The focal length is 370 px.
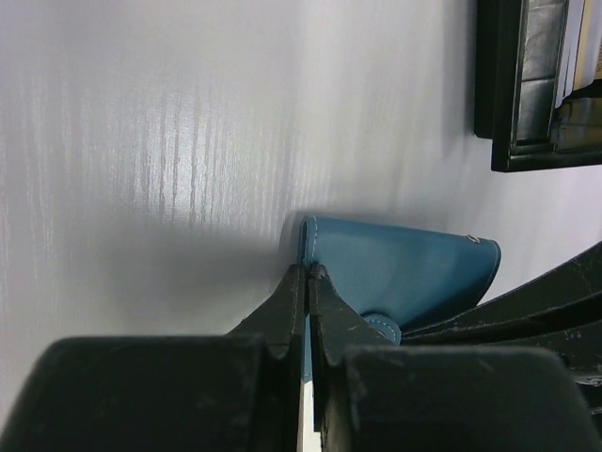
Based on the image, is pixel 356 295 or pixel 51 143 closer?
pixel 51 143

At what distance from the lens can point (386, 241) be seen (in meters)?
0.158

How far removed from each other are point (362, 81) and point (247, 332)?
115mm

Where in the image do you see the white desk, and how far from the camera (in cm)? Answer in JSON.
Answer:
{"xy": [141, 141], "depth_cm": 10.2}

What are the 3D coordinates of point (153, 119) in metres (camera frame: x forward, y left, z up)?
(0.102, 0.043, 0.030)

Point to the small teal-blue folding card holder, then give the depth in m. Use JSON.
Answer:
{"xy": [403, 273], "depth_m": 0.165}

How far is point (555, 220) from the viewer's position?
1.262 ft

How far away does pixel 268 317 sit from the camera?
9.0cm

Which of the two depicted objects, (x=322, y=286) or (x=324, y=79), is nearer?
(x=322, y=286)

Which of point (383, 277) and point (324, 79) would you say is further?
point (383, 277)

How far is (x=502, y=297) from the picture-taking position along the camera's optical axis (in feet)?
0.541

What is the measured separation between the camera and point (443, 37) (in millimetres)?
178

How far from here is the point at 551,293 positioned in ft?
0.500

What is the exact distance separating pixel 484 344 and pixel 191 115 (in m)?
0.148

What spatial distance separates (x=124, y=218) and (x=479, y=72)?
198 millimetres

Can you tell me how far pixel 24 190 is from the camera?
0.088 m

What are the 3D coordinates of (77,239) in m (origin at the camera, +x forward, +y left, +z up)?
(0.098, 0.061, -0.003)

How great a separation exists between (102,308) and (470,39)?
0.212 metres

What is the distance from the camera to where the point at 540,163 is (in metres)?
0.191

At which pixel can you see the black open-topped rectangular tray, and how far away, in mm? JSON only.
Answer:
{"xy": [493, 94], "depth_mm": 198}
